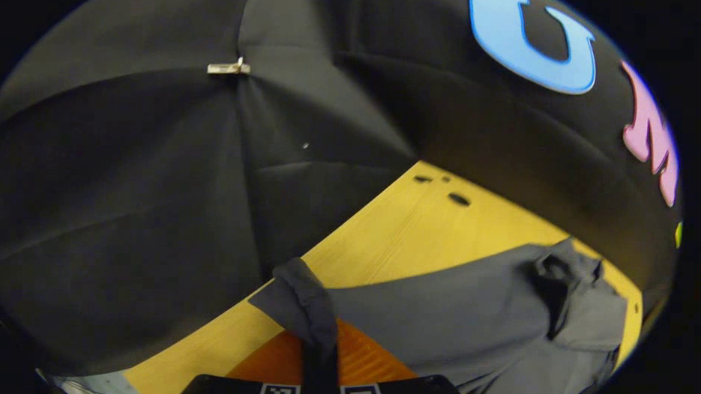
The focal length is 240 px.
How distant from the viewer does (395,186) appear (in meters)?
0.516

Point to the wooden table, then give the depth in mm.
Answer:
(401, 230), 385 mm

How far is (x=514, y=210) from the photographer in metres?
0.499

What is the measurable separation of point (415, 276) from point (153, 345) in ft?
2.822

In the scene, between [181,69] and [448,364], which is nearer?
[448,364]

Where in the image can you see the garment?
[547, 346]

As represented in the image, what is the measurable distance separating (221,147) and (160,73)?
24.7 cm

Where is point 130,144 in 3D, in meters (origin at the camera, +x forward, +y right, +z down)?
(0.312, -0.423, -0.135)

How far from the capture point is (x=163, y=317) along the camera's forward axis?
0.455 m

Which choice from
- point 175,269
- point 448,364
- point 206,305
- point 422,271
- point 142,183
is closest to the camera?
point 448,364

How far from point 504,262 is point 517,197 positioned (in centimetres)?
29.1

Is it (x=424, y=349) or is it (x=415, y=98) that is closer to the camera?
(x=424, y=349)

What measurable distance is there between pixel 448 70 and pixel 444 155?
243 mm

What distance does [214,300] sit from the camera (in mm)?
563

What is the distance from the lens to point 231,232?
54.8 cm

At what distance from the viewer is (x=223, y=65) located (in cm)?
39.8

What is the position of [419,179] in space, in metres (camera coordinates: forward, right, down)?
(0.564, 0.167, -0.050)

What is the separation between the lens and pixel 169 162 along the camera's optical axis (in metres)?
0.396

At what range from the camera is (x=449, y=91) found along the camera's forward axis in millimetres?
441
